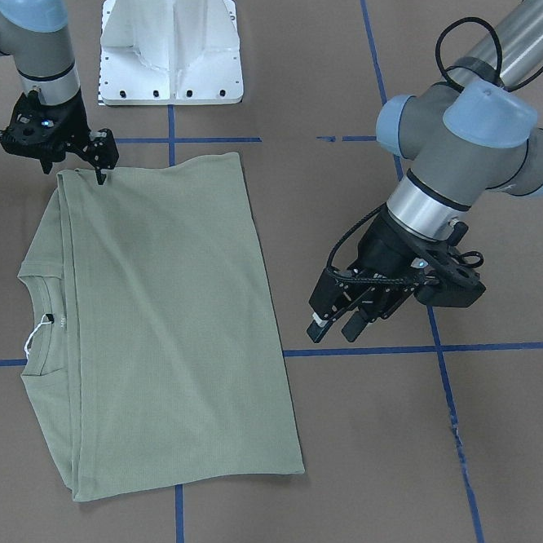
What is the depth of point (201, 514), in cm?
74.9
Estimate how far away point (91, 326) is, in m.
0.838
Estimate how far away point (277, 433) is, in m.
0.780
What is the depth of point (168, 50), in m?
0.986
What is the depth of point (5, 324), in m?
0.845
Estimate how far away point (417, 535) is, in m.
0.743
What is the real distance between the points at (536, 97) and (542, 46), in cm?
41.5
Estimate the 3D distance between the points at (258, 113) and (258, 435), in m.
0.581
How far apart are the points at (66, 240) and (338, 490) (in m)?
0.554
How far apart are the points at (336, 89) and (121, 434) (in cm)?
73.8
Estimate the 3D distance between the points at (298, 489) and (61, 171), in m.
0.617
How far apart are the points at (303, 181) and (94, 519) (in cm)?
62.3
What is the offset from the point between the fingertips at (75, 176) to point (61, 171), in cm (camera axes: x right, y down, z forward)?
-2.8, -1.2, 2.0
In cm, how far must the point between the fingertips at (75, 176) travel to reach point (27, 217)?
10.5
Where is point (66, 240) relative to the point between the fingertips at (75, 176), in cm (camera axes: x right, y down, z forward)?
-1.1, 10.4, -1.2
